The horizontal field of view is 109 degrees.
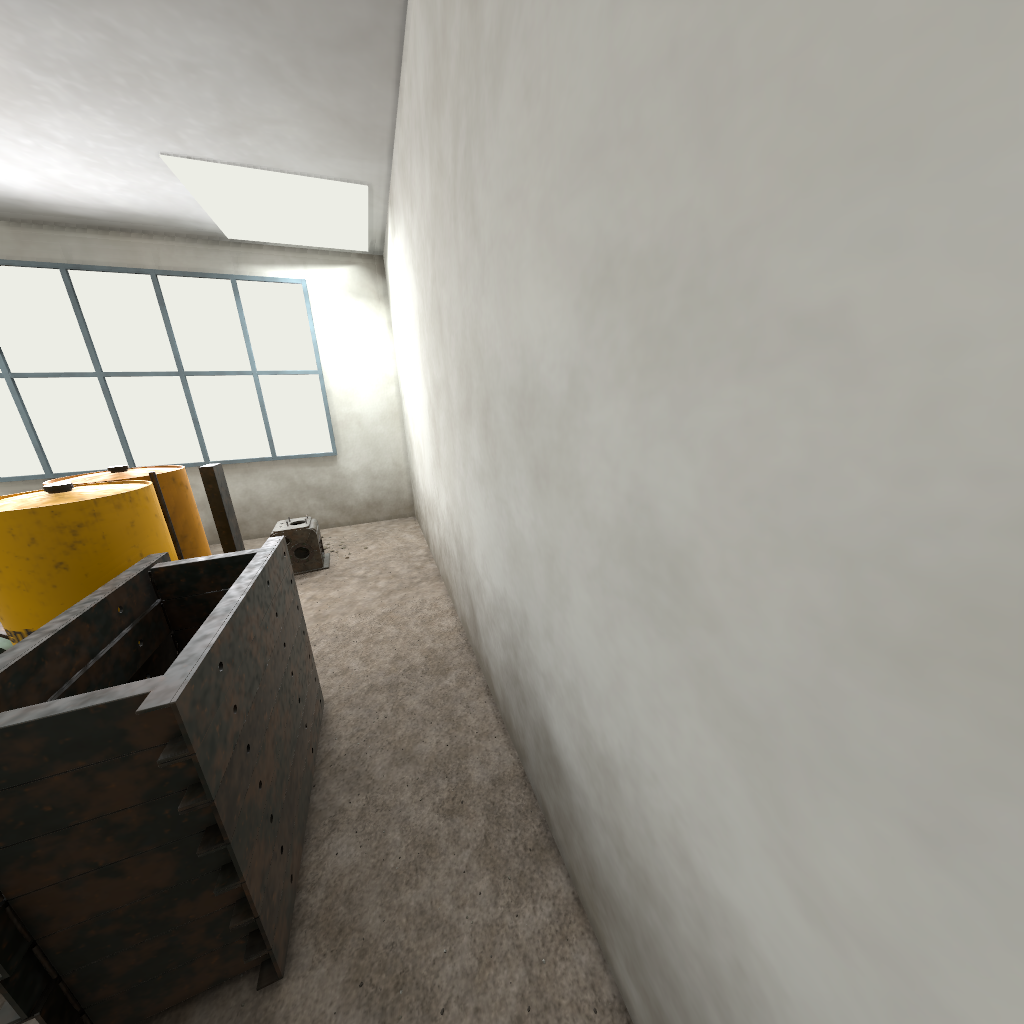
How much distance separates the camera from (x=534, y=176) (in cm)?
71.1

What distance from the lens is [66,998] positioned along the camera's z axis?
770mm

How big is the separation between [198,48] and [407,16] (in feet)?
3.129

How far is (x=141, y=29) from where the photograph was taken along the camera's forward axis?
149.0 cm

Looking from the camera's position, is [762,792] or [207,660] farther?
[207,660]

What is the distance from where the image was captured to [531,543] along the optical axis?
39.37 inches

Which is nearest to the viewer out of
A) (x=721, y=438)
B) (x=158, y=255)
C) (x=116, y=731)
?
(x=721, y=438)

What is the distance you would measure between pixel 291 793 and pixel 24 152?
12.728ft

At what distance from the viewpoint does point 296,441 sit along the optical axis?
3.965 metres

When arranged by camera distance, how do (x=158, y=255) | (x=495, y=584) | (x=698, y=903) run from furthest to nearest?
(x=158, y=255) → (x=495, y=584) → (x=698, y=903)

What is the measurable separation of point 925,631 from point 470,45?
1.485m

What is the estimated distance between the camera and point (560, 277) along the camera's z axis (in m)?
0.675

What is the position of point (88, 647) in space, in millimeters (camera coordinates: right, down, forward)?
(-1139, 364, 969)

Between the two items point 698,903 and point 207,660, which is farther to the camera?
point 207,660

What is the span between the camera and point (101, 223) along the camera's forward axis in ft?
9.723

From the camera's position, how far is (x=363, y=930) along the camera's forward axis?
99.0 centimetres

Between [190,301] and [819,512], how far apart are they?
4.886 m

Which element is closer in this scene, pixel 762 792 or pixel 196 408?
pixel 762 792

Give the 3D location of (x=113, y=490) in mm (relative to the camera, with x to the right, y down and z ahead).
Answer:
(-1553, -84, 1405)

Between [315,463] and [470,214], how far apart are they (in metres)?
3.689

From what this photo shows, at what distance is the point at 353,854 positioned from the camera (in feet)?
3.804

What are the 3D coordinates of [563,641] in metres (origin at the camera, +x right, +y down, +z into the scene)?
(0.127, 0.320, 0.892)

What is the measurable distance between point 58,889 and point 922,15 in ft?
5.419
